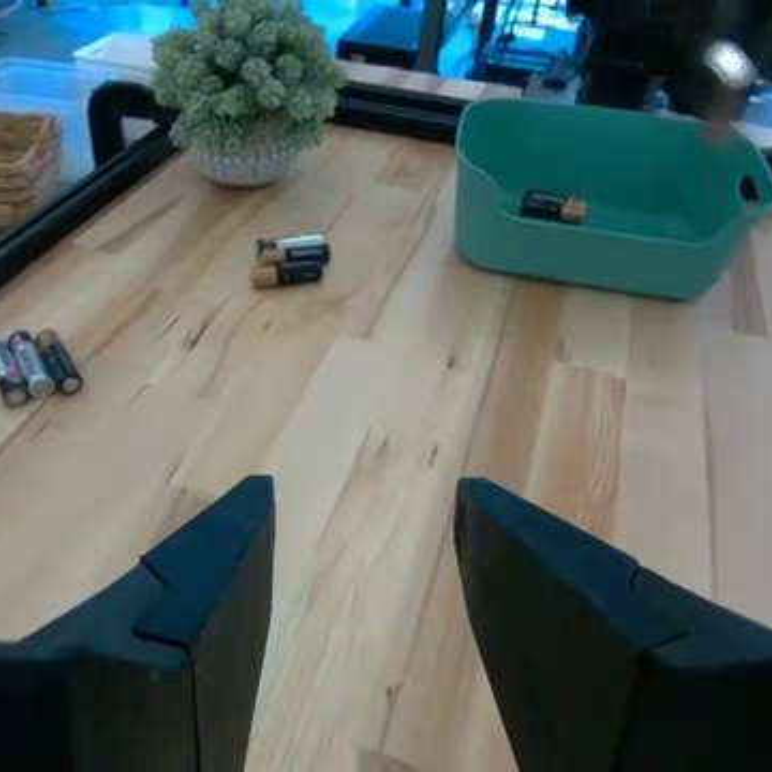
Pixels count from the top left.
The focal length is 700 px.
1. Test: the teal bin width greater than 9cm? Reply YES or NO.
YES.
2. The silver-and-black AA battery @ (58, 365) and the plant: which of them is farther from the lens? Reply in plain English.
I'd go with the plant.
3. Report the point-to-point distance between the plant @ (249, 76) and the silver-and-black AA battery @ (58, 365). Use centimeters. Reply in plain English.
approx 25.3cm
